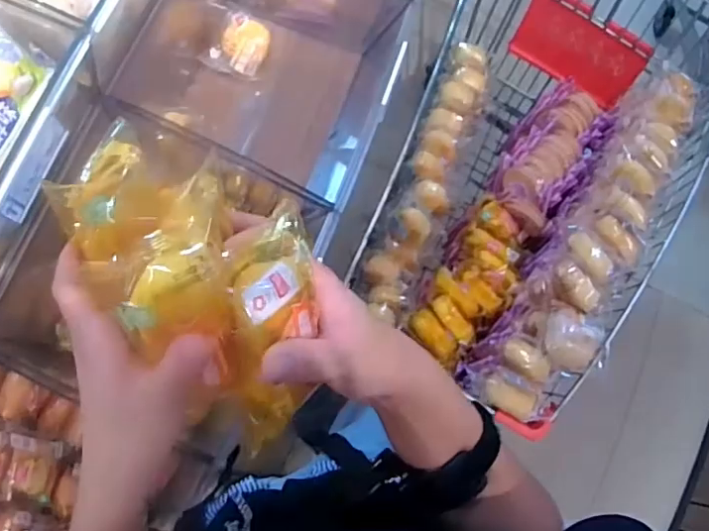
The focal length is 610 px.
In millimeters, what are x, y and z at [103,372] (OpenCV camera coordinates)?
(-119, 54, 275)

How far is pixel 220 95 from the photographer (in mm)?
865

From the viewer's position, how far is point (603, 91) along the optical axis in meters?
0.97

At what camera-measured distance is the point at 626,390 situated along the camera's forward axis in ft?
5.01

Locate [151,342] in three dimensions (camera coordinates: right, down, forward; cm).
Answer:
(-9.4, 3.8, 27.4)

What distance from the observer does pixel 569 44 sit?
936 millimetres

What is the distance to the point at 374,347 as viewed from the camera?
0.30 meters

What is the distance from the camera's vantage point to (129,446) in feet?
0.88

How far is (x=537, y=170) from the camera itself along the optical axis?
92.3 cm

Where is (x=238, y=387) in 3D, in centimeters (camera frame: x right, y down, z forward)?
(-5.4, 5.9, 28.6)

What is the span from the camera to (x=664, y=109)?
0.86 meters

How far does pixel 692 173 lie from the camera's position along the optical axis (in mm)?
828
